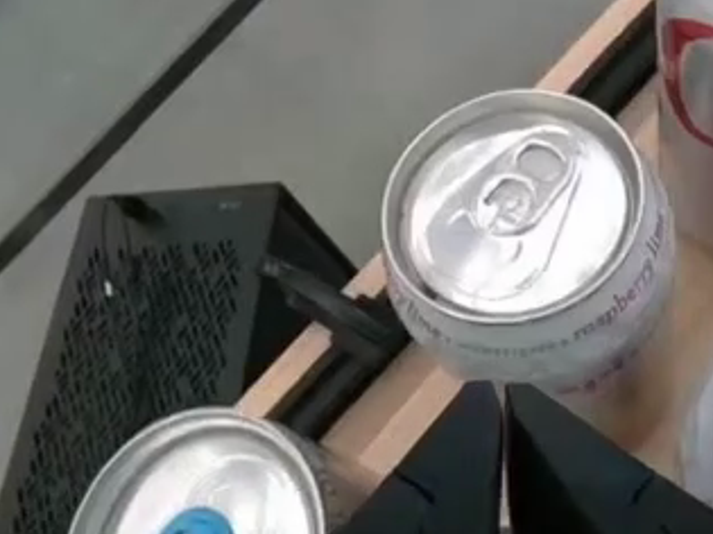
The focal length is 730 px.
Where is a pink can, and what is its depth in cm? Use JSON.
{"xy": [526, 234], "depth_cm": 14.6}
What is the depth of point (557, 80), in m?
0.35
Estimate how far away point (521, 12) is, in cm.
147.1
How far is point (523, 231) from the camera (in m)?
0.15
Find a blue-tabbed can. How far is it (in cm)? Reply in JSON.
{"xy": [189, 530], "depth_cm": 12.9}
